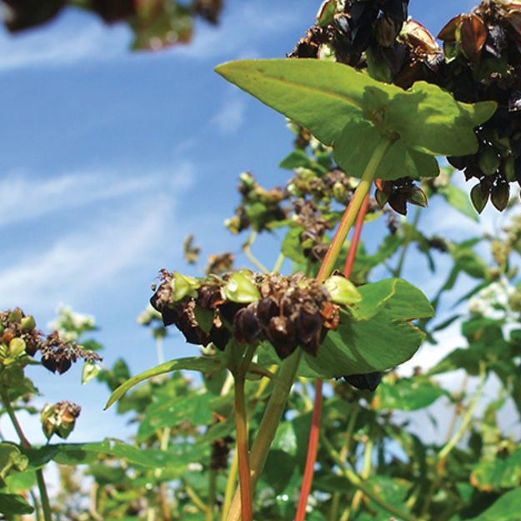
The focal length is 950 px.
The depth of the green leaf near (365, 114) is 6.4 inches.
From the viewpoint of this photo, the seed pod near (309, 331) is 5.4 inches away.
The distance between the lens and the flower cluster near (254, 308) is 5.5 inches.
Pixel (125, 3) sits 3.6 inches from the camera.
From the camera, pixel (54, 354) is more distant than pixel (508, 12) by 1.8 inches.
